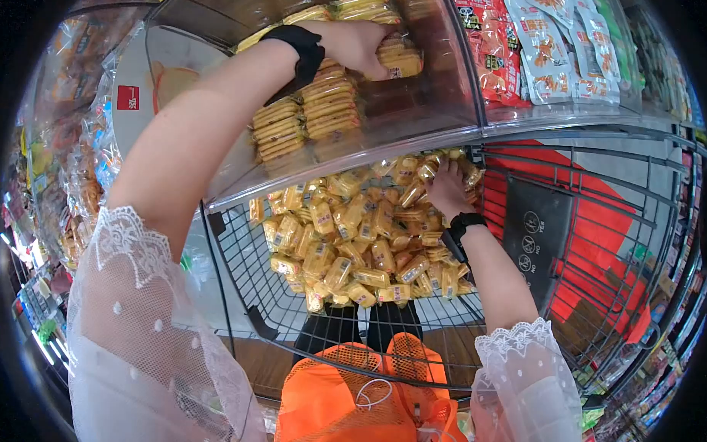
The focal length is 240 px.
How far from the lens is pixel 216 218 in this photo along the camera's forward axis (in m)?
0.373

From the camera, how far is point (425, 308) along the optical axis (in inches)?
38.56

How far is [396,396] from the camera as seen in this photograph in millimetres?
289

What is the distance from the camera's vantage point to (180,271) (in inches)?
30.27

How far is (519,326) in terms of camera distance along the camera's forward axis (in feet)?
0.613

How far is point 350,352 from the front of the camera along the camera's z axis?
1.437ft

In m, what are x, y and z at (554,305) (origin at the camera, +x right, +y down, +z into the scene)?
(0.357, 0.152, 0.282)

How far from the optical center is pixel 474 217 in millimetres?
329

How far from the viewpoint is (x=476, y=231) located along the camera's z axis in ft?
1.048

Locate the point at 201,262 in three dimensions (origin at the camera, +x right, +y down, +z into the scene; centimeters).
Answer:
(-64.6, 17.5, 83.4)

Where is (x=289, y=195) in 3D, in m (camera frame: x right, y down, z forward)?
(-0.136, -0.053, 0.483)

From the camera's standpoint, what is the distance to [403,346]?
1.441 ft
